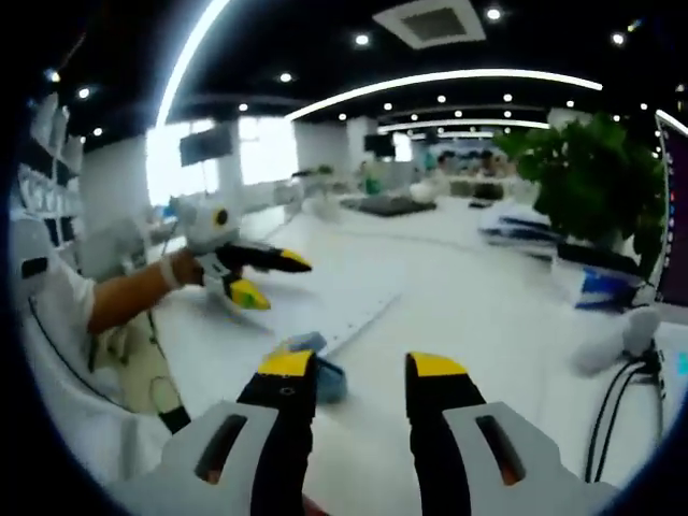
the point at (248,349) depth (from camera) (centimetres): 20.4
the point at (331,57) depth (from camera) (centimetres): 263.1
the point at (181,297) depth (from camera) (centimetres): 31.0
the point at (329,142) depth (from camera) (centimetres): 548.0
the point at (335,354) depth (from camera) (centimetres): 19.8
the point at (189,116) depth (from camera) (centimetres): 293.8
